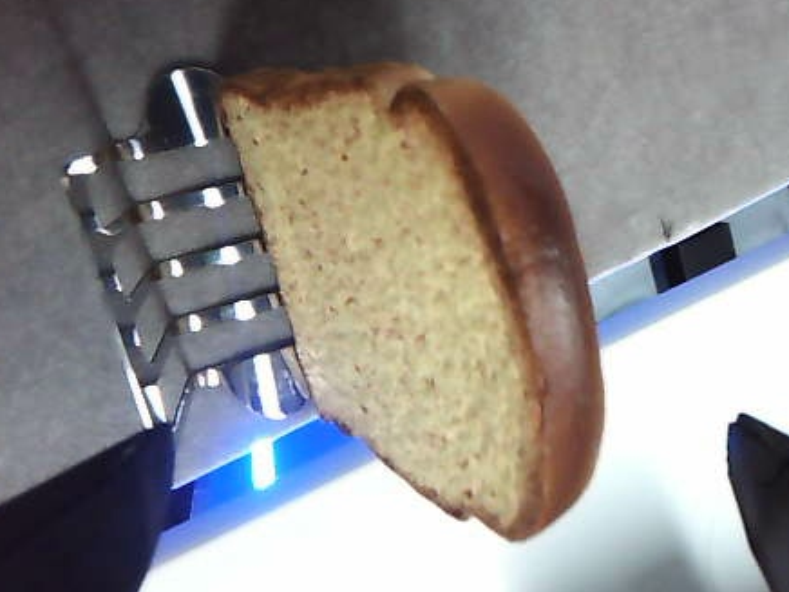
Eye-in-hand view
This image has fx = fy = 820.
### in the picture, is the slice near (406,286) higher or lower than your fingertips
Higher.

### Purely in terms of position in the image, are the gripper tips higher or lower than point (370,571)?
Higher.

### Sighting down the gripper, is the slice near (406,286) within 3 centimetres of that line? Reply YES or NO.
YES.

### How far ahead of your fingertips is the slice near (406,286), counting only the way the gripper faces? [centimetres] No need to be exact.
Approx. 5 centimetres.

